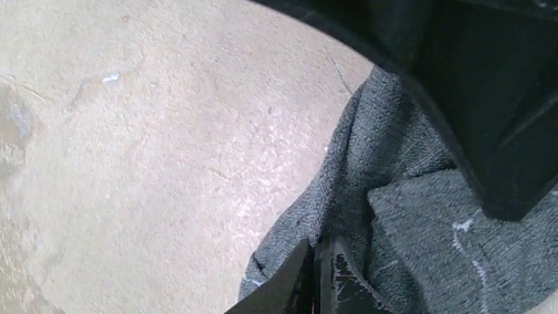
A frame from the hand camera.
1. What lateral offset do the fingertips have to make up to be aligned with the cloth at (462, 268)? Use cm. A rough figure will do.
Right: 4 centimeters
